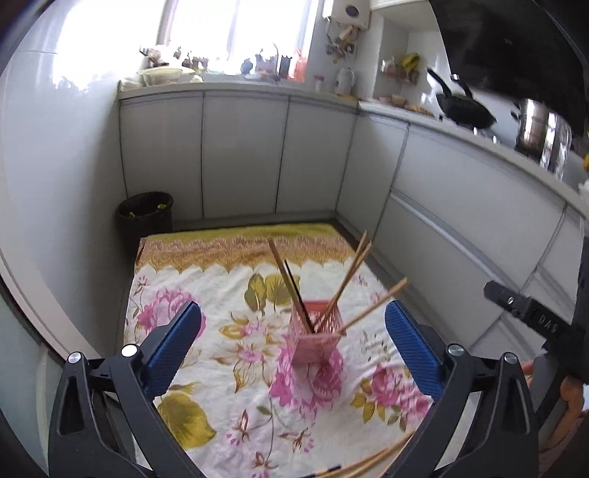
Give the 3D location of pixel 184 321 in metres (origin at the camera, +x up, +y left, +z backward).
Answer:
(-0.037, 0.050, -0.090)

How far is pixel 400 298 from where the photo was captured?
97.4 cm

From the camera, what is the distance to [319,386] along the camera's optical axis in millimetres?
331

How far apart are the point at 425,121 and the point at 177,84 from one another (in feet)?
3.411

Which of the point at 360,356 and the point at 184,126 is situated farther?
the point at 184,126

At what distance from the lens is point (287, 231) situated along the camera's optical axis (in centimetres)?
70.5

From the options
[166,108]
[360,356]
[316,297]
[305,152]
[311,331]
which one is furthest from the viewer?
[305,152]

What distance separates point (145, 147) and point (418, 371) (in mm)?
1138

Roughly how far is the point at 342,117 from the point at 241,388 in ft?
4.116

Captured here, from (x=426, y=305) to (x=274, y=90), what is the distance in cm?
118.9

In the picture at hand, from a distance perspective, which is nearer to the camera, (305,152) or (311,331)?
(311,331)

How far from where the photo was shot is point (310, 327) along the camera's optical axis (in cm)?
35.9

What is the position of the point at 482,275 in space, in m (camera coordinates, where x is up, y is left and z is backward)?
(-0.123, -0.661, -0.591)

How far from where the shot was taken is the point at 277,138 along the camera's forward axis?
1.046 meters

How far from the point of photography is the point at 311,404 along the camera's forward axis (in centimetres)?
30.1

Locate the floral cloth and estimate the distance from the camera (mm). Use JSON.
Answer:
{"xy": [206, 331], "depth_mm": 388}

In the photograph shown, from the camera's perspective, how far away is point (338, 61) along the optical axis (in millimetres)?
1322

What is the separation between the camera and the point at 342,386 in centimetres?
33.2

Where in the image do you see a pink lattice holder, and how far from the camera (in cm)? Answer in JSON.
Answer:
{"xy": [316, 339], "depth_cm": 31.9}
